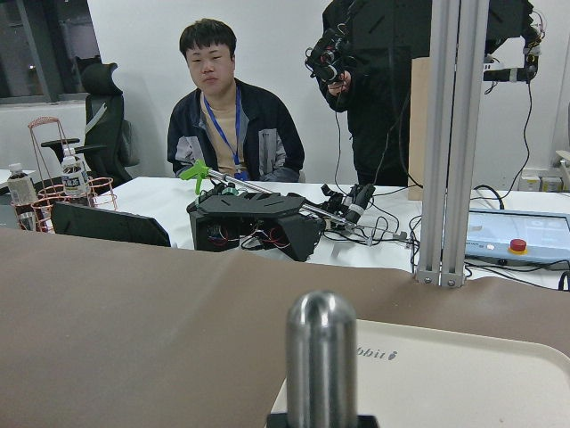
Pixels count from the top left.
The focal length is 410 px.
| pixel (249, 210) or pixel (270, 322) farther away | pixel (249, 210) |
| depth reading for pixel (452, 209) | 57cm |
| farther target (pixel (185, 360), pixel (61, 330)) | pixel (61, 330) |
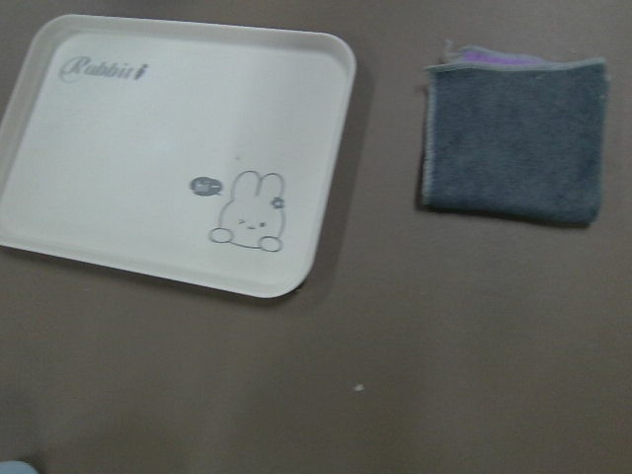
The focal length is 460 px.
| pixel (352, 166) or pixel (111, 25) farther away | pixel (111, 25) |
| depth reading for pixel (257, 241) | 36cm |
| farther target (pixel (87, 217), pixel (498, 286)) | pixel (87, 217) |
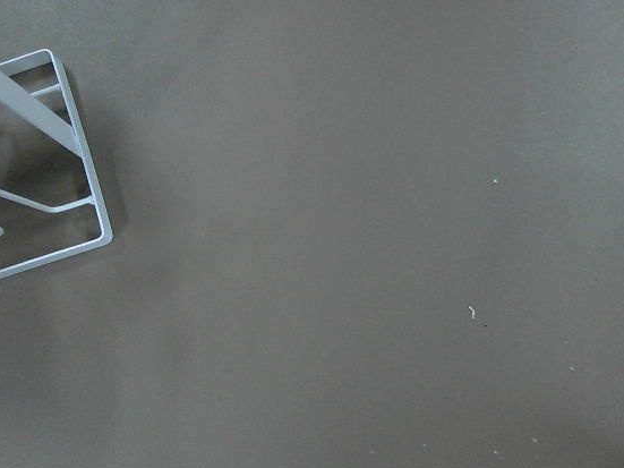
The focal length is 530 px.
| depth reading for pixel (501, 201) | 34cm |
